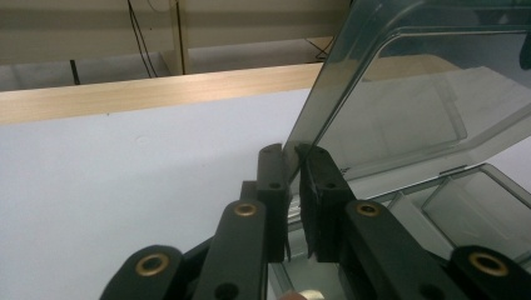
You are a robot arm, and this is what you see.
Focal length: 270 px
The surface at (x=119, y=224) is 0.0 centimeters above the table.
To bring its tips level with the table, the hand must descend 9.3 centimeters.
